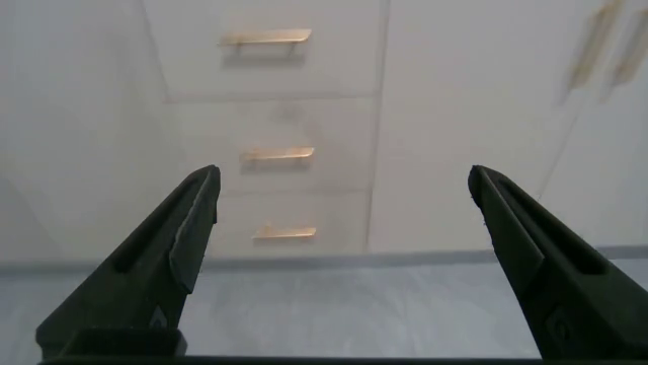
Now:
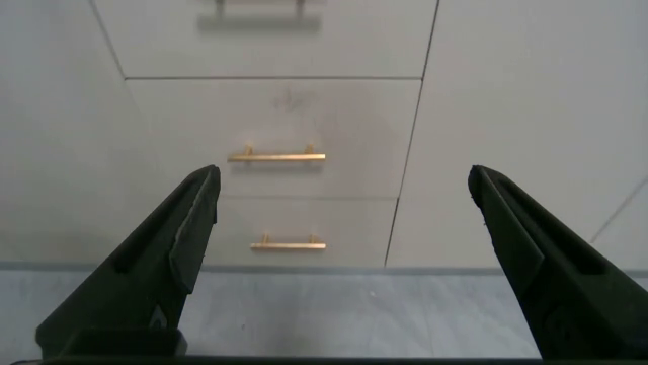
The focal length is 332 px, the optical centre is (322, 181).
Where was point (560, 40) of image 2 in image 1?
[463, 66]
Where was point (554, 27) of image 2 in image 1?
[458, 58]
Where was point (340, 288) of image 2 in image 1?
[328, 276]
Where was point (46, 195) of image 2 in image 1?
[86, 197]
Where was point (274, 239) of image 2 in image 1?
[272, 232]
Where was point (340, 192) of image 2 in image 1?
[324, 185]
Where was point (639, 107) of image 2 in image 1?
[527, 111]
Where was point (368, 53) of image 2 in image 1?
[338, 77]
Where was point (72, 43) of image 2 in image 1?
[135, 73]
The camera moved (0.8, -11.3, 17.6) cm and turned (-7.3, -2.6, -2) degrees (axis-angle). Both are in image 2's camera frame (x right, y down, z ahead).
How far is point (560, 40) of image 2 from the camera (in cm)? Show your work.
Match in image 1: (463, 66)
Lens distortion: small
Without the rotation = (463, 66) rotated by (7.3, 2.6, 2) degrees = (495, 19)
Shift in x = 495 - 560 = -65 px
Pixels from centre = 495 - 322 = 173 px
Depth = (focal length * move right - pixels from centre * move ahead) / shift = (332 * 0.8 - 173 * 17.6) / (-65) = (265.6 - 3044.8) / (-65) = -2779.2 / (-65) = 42.8 cm
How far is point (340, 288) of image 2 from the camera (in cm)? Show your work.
Match in image 1: (328, 276)
Lens distortion: small
Without the rotation = (328, 276) rotated by (7.3, 2.6, 2) degrees = (340, 232)
Shift in y = 232 - 288 = -56 px
Pixels from centre = 232 - 181 = 51 px
Depth = (focal length * move down - pixels from centre * move ahead) / shift = (332 * (-11.3) - 51 * 17.6) / (-56) = (-3751.6 - 897.6) / (-56) = -4649.2 / (-56) = 83.0 cm
